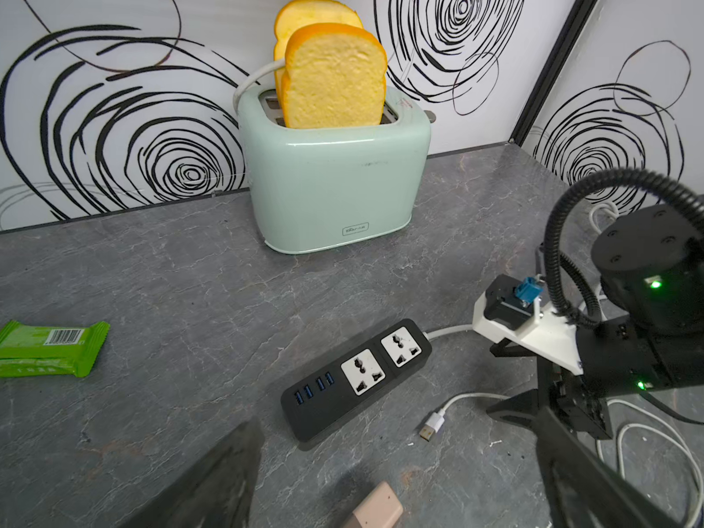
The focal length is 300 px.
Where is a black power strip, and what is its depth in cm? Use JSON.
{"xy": [346, 386], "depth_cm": 28.5}
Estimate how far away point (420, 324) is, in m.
0.38
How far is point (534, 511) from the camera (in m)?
0.28
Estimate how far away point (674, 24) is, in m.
0.53
